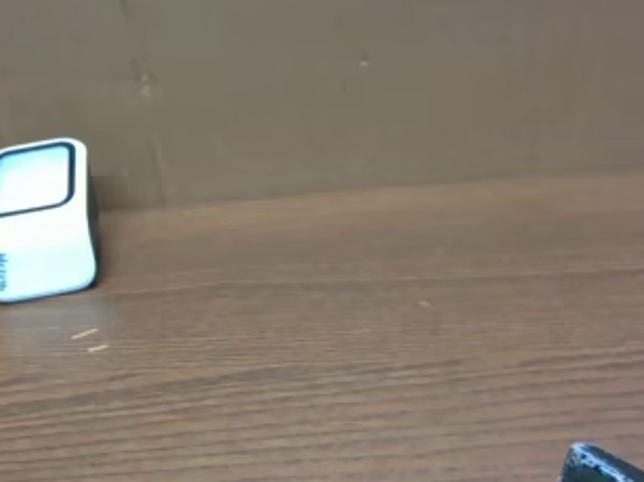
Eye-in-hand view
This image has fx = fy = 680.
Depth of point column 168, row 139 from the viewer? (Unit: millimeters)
617 millimeters
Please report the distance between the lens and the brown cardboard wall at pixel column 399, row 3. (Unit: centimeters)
56.2 centimeters
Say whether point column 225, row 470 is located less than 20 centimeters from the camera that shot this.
No
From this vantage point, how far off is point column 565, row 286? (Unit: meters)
0.467 meters
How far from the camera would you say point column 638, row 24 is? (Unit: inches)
22.4 inches
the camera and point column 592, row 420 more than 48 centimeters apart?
No
